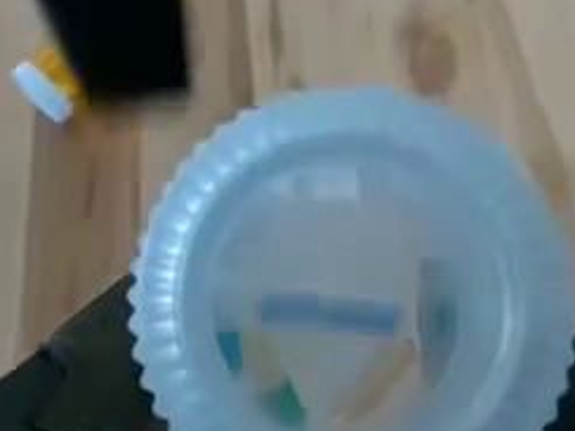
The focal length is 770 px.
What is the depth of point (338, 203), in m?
0.070
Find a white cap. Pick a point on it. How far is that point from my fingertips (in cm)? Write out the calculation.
Where the fingertips would meet: at (318, 293), depth ≈ 11.0 cm
White cap: at (50, 102), depth ≈ 28.9 cm
Forward = object depth - fingertip depth = 28.9 - 11.0 = 17.9 cm
Right of the fingertips ≈ -8.5 cm
Down from the fingertips ≈ -4.1 cm
Straight-line distance = √(forward² + right² + down²) = √(17.9² + (-8.5)² + (-4.1)²) = 20.2 cm
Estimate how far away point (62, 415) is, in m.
0.062
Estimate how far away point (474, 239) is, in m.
0.067
